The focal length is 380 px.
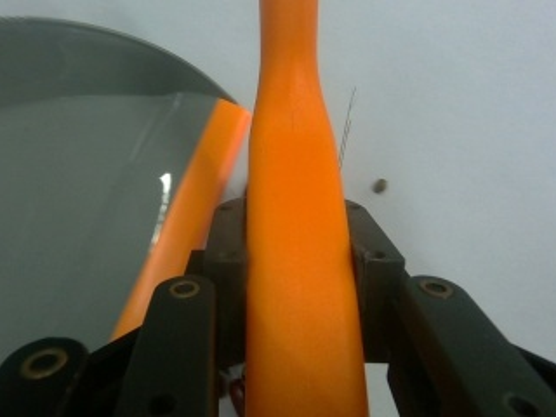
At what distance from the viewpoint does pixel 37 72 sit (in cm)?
16.9

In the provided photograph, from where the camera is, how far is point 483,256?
16.0 centimetres

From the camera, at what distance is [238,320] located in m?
0.08

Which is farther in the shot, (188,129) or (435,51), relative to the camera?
(435,51)

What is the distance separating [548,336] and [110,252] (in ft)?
0.56

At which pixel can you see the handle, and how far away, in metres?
(299, 261), 0.081 metres

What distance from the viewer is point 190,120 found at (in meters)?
0.17

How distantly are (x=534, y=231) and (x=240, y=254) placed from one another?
0.15 m

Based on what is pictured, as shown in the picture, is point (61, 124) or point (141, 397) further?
point (61, 124)

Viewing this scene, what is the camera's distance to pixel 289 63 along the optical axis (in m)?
0.11

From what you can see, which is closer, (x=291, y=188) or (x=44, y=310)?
(x=291, y=188)

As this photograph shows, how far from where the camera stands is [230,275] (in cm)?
7.7

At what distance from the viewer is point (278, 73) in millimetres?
110

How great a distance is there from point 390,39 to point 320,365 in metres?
0.19

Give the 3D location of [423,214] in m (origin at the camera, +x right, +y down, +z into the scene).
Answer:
(0.061, 0.003, 0.165)

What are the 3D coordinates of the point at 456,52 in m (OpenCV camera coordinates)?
(0.096, -0.084, 0.211)

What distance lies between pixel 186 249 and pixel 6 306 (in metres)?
0.07

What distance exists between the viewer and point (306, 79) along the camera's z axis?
11.1cm
